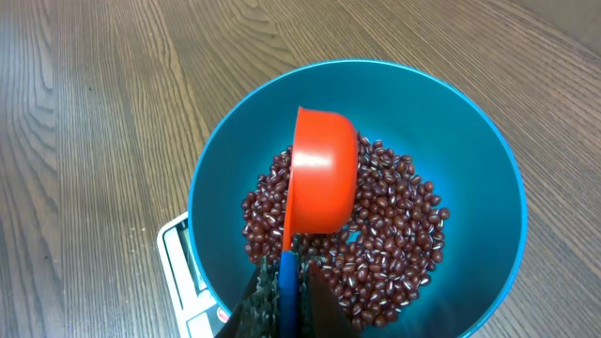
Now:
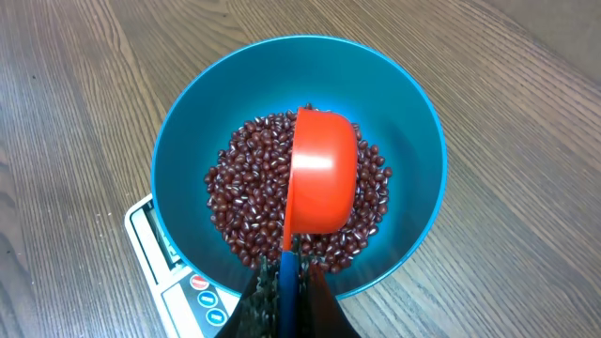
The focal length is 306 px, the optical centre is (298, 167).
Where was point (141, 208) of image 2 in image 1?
[174, 227]
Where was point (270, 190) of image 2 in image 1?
hidden
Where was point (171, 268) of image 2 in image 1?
[198, 294]
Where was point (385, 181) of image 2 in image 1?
[440, 224]
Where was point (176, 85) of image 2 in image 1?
[220, 104]
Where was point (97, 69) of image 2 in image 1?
[147, 84]
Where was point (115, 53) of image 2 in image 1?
[165, 70]
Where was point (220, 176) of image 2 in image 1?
[258, 203]
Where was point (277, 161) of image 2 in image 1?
hidden
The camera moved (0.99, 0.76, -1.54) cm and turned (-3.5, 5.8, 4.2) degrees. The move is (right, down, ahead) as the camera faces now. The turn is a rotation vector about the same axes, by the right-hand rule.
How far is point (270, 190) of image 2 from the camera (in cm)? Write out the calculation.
Match in image 1: hidden, so can't triangulate
Depth ≈ 21.1 cm
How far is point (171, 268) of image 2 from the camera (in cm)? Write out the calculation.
Match in image 1: (198, 294)
Lens distortion: small
Without the rotation = (198, 294) rotated by (3.5, -5.8, -4.2) degrees = (175, 285)
Disparity in y = 285 - 268 = 17 px
Pixels from centre = 285 - 167 = 118 px
Depth = (focal length · move down - pixels from centre · move ahead) / disparity = (306 · 0.76 - 118 · (-1.54)) / 17 = (232.56 - (-181.72)) / 17 = 414.28 / 17 = 24.4 cm
